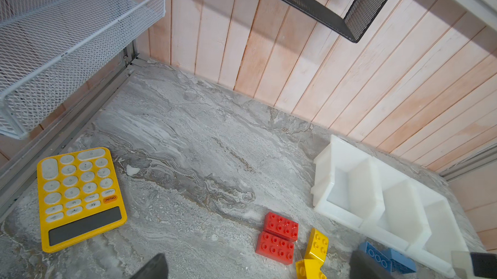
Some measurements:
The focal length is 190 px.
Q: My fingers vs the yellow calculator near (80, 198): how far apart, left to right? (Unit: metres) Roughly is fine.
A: 0.25 to the left
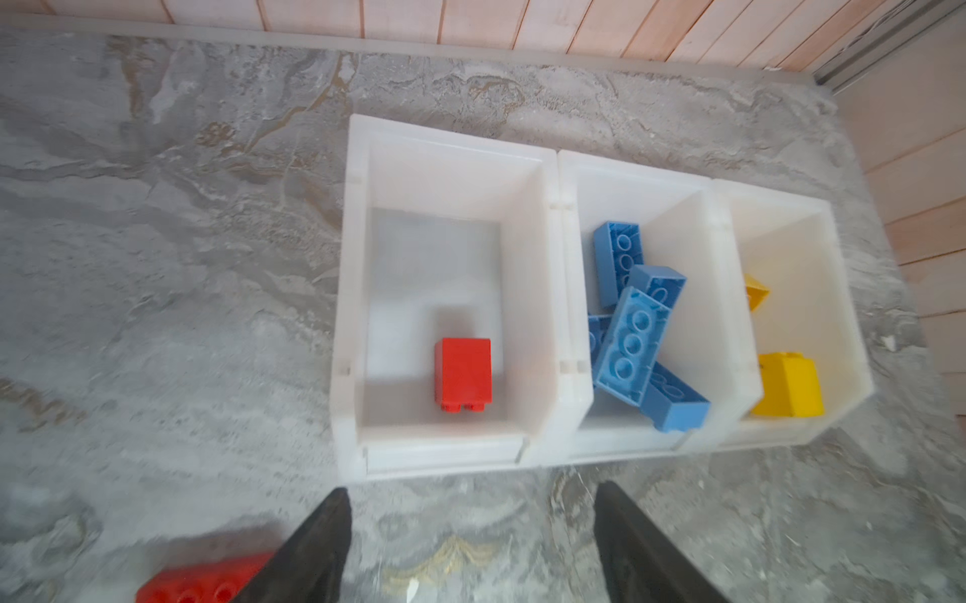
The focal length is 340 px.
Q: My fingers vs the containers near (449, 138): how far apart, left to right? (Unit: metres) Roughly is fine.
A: 0.01 to the left
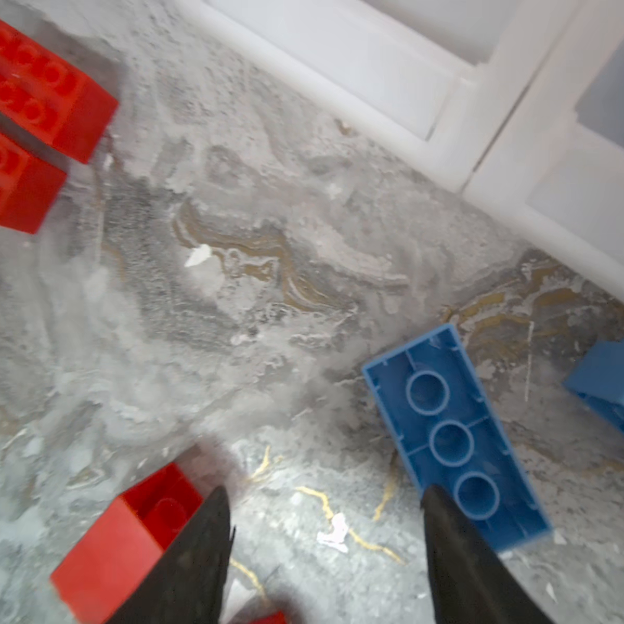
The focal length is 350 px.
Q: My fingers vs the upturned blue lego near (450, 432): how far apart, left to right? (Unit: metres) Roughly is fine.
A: 0.04 to the right
